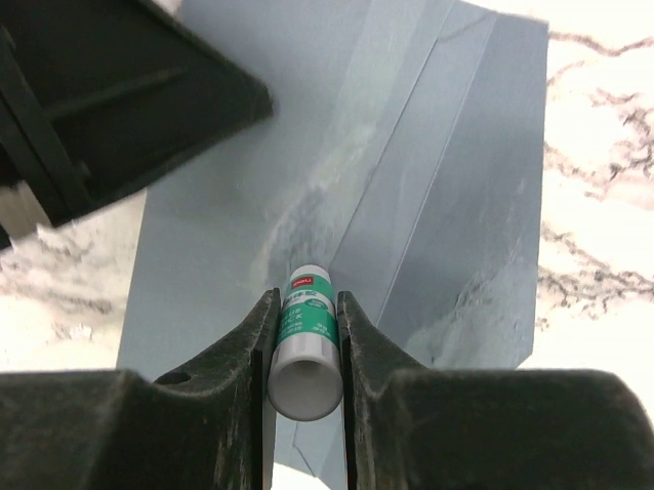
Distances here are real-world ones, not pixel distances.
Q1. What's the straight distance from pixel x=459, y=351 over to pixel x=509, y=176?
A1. roughly 0.078 m

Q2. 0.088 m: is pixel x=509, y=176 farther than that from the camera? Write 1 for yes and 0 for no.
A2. 1

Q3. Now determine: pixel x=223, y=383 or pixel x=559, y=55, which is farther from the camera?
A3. pixel x=559, y=55

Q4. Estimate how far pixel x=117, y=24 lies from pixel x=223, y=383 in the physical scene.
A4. roughly 0.098 m

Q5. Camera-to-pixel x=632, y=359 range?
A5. roughly 0.173 m

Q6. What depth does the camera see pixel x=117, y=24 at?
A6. roughly 0.106 m

